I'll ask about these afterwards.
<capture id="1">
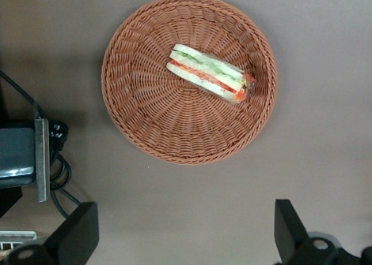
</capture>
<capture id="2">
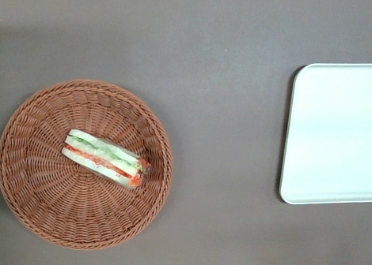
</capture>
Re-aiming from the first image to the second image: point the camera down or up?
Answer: Up.
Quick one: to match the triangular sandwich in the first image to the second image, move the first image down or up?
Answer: Down.
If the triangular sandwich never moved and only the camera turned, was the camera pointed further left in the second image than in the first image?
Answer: No.
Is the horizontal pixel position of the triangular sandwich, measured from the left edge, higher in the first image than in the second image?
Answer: Yes.
